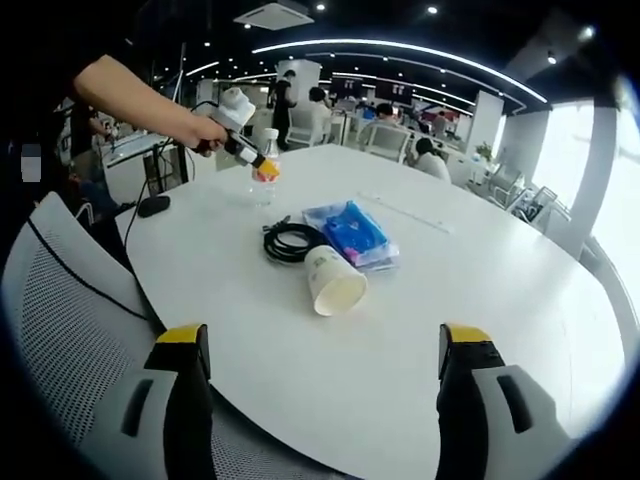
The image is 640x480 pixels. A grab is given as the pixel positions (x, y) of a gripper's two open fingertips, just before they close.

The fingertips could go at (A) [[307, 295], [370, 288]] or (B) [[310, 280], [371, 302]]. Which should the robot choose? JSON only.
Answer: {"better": "A", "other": "slips"}

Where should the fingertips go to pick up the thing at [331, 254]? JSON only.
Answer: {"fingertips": [[308, 294], [370, 288]]}

